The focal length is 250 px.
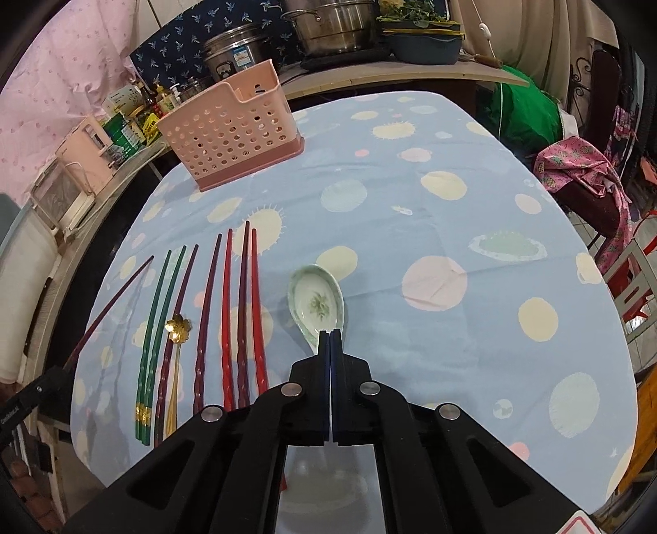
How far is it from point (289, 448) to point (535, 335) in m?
0.18

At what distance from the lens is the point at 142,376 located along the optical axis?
19.4cm

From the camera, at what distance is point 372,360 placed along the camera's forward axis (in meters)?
0.15

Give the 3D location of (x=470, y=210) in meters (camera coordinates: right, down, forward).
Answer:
(0.126, -0.058, 0.198)

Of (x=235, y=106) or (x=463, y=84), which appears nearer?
(x=235, y=106)

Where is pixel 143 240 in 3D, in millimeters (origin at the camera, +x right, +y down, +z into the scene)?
(-315, -59, 342)

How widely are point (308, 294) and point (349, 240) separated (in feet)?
0.23

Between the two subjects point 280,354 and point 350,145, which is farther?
point 350,145

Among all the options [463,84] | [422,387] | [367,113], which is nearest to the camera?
[422,387]

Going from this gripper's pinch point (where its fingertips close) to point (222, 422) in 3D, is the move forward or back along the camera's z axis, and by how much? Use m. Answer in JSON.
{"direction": "back", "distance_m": 0.069}

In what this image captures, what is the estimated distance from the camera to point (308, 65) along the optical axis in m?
0.56

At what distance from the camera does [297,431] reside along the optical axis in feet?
0.21

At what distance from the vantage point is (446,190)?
218 mm

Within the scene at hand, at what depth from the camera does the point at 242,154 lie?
31.6 centimetres

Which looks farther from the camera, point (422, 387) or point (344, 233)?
point (344, 233)

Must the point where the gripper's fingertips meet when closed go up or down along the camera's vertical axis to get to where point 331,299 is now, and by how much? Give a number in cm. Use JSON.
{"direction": "up", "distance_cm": 2.1}

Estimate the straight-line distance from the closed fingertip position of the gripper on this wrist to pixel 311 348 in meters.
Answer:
0.04

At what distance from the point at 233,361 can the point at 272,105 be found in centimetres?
29.7

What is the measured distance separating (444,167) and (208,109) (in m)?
0.30

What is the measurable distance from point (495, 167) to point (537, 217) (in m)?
0.08

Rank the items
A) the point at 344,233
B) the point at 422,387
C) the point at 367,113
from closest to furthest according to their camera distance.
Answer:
the point at 422,387 < the point at 344,233 < the point at 367,113

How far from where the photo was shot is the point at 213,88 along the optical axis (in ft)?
0.74

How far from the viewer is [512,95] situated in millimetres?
477

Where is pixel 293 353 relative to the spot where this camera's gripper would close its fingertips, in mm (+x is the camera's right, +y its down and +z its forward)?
(-27, 18, 44)

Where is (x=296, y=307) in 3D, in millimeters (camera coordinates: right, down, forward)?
(-23, 21, 169)

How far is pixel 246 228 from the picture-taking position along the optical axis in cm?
26.3

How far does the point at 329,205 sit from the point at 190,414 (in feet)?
0.76
